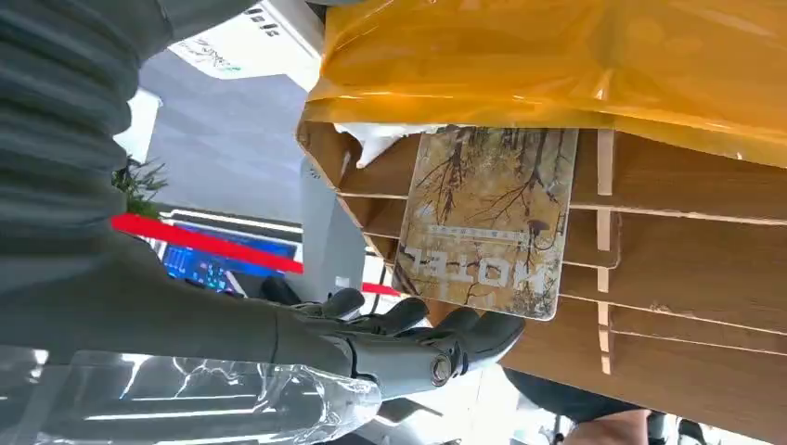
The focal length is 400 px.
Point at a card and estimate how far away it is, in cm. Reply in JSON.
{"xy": [487, 218], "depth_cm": 12.3}
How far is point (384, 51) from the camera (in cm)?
12.9
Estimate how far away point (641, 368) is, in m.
0.190
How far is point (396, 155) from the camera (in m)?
0.152
